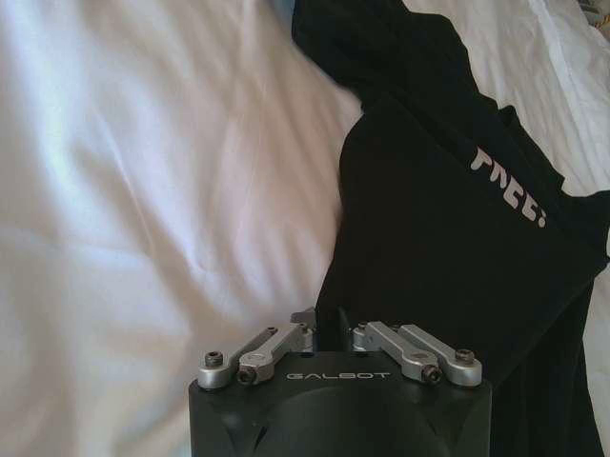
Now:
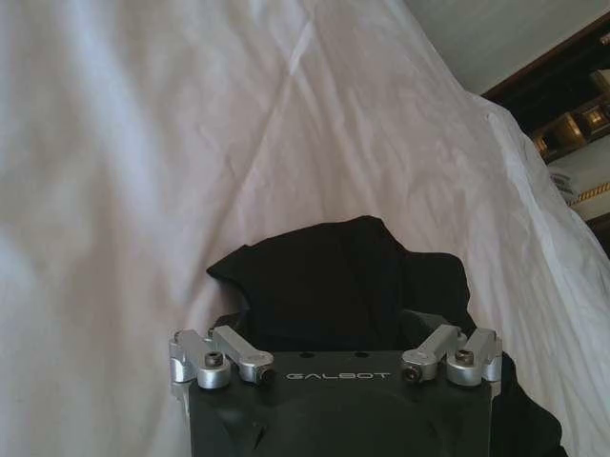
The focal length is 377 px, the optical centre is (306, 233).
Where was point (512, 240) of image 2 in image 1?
[514, 37]
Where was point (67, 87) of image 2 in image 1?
out of view
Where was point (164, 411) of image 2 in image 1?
[241, 48]
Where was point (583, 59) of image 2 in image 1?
out of view
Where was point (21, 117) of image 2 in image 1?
out of view
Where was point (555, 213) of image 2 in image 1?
[568, 19]
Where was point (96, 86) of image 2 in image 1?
out of view
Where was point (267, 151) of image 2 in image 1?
out of view
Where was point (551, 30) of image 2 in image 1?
out of view
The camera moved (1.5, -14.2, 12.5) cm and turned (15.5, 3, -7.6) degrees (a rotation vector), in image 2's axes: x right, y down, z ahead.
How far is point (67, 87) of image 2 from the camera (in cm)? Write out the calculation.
Same point in image 1: out of view, so can't triangulate
Estimated depth ≈ 20.7 cm
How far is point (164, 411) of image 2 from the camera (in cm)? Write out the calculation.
Same point in image 1: (241, 48)
Lens distortion: small
Corrected for the turn = (241, 48) rotated by (-15.5, -3, 7.6) degrees = (244, 154)
Disparity in y = 154 - 411 = -257 px
Pixels from centre = 154 - 233 = -79 px
Depth = (focal length × move down - pixels from centre × move ahead) / disparity = (377 × (-14.2) - (-79) × 12.5) / (-257) = (-5353.4 - (-987.5)) / (-257) = -4365.9 / (-257) = 17.0 cm
